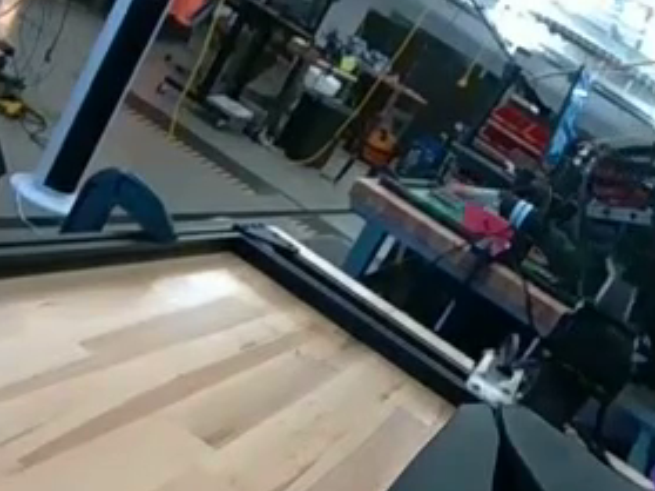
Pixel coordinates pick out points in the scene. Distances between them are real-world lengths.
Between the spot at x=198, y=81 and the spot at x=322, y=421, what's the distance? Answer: The distance is about 5.27 m.
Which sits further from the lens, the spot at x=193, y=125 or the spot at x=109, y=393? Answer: My answer is the spot at x=193, y=125.
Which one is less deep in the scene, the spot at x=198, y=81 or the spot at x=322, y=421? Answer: Looks like the spot at x=322, y=421.
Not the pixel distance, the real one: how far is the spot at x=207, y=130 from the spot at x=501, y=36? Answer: I'd say 2.12 m.
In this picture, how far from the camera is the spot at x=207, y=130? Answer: Close to 5.57 m.
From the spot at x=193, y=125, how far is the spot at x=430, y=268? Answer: ~3.68 m
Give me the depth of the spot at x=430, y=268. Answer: It's roughly 2.21 m from the lens.
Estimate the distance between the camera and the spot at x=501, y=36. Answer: Maybe 5.05 m.
